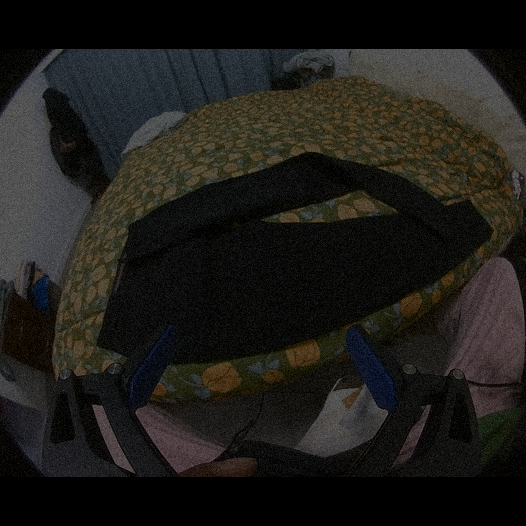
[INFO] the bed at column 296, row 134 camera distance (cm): 64
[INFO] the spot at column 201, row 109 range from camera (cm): 117
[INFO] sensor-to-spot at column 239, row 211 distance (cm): 39
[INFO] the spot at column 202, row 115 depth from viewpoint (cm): 110
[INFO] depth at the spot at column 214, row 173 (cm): 52
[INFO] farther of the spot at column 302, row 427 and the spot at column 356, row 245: spot at column 302, row 427
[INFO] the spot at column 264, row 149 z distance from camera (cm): 56
